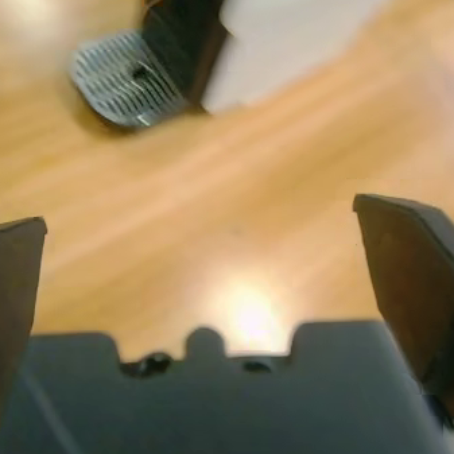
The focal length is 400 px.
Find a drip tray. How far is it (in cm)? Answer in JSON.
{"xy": [123, 81], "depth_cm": 33.0}
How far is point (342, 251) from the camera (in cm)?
36.5
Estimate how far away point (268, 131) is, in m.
0.384
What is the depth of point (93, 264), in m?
0.306
